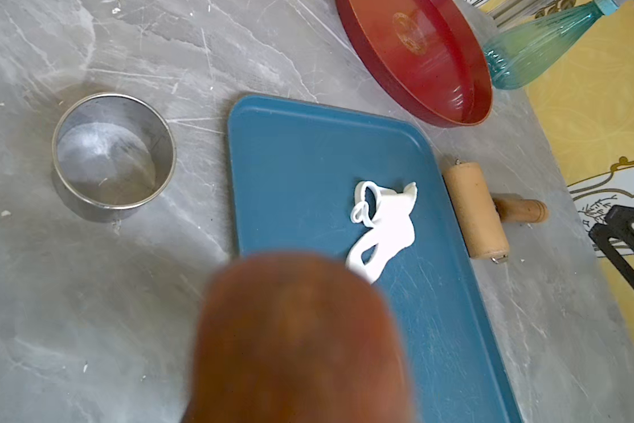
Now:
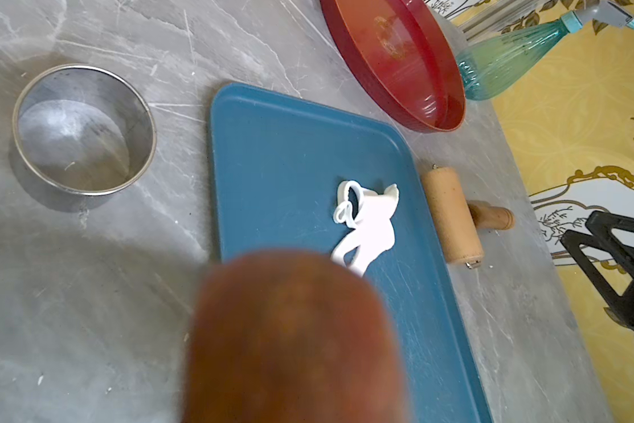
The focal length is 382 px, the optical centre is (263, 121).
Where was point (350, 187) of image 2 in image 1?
[366, 188]
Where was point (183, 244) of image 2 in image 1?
[205, 248]
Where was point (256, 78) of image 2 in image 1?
[272, 87]
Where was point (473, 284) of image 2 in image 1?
[501, 278]
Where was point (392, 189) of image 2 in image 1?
[411, 187]
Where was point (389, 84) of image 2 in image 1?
[409, 82]
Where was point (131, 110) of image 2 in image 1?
[155, 128]
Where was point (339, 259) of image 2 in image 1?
[356, 258]
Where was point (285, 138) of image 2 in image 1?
[302, 143]
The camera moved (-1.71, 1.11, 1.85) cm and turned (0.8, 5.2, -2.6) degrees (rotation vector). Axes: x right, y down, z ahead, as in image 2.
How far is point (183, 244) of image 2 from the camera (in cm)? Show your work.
Same point in image 1: (205, 248)
Lens distortion: small, but non-square pixels can throw off triangulation
Depth ≈ 24.2 cm
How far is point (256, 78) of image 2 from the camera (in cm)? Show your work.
Same point in image 1: (272, 87)
Lens distortion: small
Without the rotation = (272, 87) rotated by (-0.8, -5.2, 2.6) degrees = (239, 92)
Shift in x = 239 - 256 = -17 px
Pixels from centre = 239 - 263 = -24 px
Depth = (focal length * move right - pixels from centre * move ahead) / shift = (382 * (-1.71) - (-24) * 1.85) / (-17) = (-653.22 - (-44.4)) / (-17) = -608.82 / (-17) = 35.8 cm
